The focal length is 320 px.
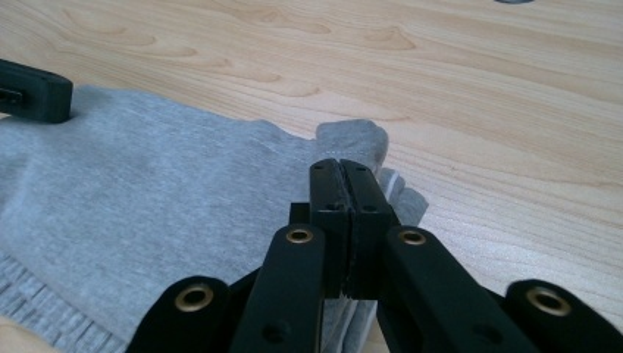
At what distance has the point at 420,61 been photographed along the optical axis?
8.76 inches

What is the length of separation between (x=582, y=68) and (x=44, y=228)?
1.057 feet

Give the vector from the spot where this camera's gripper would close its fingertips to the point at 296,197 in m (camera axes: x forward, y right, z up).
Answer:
(0.042, -0.016, -0.004)

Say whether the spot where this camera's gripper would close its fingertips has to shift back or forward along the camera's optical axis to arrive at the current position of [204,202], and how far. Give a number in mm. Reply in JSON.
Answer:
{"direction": "forward", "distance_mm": 51}

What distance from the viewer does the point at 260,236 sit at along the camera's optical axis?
0.144 m

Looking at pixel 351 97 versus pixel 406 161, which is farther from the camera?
pixel 351 97

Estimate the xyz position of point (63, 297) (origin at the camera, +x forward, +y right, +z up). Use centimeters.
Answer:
(15.0, -11.7, -5.7)

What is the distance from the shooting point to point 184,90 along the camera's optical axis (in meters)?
0.247

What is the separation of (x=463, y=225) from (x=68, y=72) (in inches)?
13.35

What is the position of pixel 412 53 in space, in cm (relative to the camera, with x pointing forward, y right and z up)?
(22.7, 7.2, 8.7)

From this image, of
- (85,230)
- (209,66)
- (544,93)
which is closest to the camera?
(85,230)

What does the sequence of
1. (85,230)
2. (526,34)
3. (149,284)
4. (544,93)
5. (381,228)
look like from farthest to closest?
(526,34) → (544,93) → (85,230) → (149,284) → (381,228)

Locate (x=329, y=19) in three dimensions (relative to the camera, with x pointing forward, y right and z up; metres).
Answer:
(0.258, 0.015, 0.127)

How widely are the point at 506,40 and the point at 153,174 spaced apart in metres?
0.243

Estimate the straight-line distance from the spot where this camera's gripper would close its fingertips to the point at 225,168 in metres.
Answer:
0.081

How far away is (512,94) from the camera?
198 mm

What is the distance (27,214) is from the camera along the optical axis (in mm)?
165

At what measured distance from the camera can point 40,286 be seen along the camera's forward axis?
158 millimetres

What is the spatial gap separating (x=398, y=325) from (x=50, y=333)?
165 mm

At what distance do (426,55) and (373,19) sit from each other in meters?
0.056

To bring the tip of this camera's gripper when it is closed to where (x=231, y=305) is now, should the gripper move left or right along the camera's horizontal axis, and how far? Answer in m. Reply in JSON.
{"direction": "left", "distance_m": 0.024}

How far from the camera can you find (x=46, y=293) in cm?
15.5

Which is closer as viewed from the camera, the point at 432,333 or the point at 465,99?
the point at 432,333

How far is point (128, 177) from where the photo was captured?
0.174 meters

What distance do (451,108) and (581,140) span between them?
0.070m

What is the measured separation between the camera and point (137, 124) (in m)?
0.190

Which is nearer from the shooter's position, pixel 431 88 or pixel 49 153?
pixel 49 153
